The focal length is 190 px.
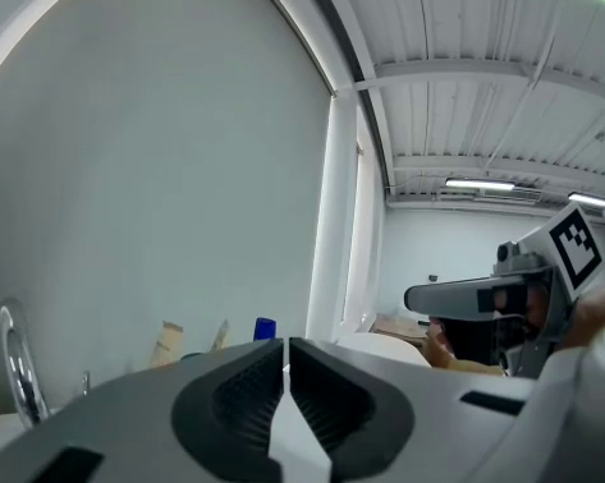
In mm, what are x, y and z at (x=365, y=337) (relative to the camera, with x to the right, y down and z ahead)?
(516, 774, 1432)

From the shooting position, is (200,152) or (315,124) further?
(315,124)

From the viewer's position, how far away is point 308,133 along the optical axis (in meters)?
1.091

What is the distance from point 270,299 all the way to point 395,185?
3527 mm

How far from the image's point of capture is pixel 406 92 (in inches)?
61.04

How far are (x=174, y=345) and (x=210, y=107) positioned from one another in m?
0.615

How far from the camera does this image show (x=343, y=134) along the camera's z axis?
133.2 centimetres

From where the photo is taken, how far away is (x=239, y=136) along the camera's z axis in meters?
0.599

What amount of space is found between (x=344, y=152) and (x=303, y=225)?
653 mm

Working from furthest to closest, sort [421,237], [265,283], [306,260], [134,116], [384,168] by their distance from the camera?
1. [421,237]
2. [384,168]
3. [306,260]
4. [265,283]
5. [134,116]

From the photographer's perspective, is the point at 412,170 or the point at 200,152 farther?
the point at 412,170

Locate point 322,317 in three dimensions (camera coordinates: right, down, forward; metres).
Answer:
(0.138, 0.496, 1.207)

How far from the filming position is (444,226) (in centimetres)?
355.9

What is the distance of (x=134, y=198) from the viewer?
0.324m

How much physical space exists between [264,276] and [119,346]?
56.2 cm

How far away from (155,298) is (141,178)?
282 millimetres

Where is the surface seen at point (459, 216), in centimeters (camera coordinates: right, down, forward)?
(327.6, -53.5, 345.7)

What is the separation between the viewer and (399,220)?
12.827ft

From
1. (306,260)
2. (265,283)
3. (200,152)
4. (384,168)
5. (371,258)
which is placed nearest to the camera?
(200,152)

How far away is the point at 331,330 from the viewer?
3.848ft

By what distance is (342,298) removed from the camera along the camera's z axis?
1279mm

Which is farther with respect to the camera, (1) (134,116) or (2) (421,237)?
(2) (421,237)

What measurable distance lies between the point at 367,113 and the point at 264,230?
74.98 inches
